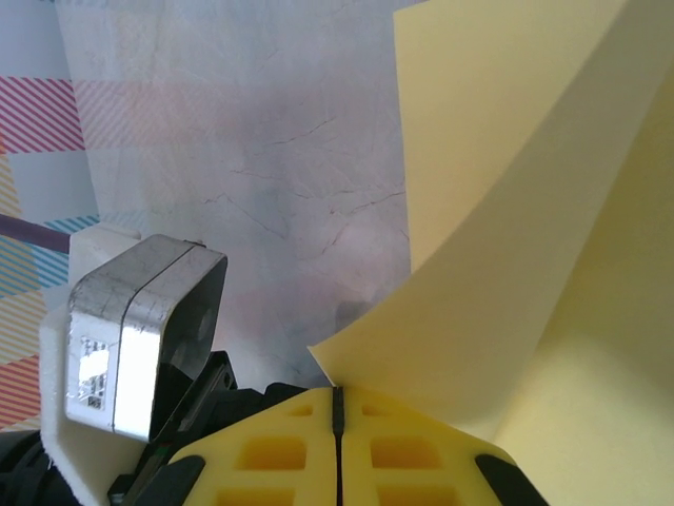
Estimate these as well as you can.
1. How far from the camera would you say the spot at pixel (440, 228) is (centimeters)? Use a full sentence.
The camera is separated from the spot at pixel (440, 228) by 12.1cm.
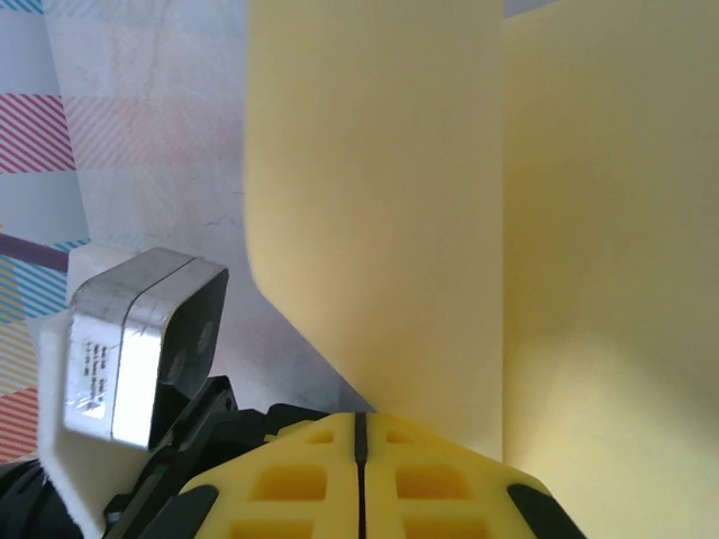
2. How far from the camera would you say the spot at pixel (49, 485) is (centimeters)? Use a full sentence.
The camera is separated from the spot at pixel (49, 485) by 14.5cm.
